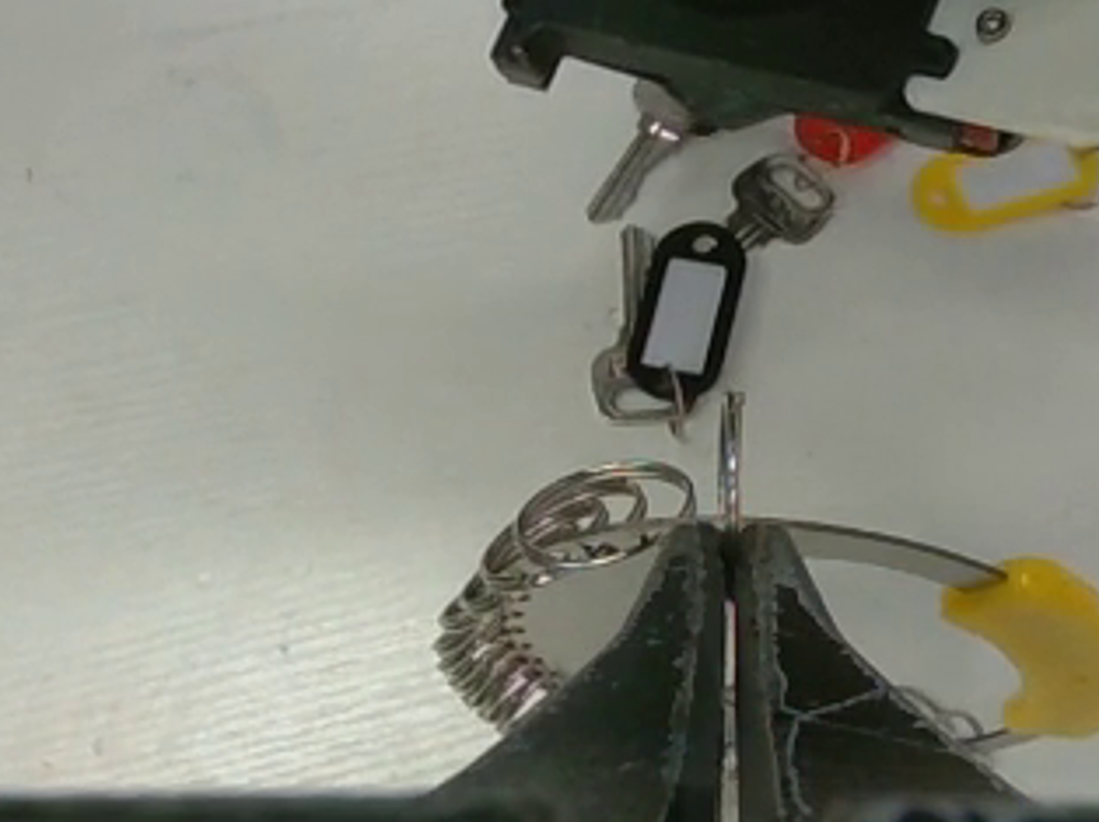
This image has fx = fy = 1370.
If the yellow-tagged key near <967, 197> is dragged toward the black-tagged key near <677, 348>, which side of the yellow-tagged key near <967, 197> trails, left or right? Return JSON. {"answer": "right"}
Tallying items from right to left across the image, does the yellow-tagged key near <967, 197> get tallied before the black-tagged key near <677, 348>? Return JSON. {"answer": "yes"}
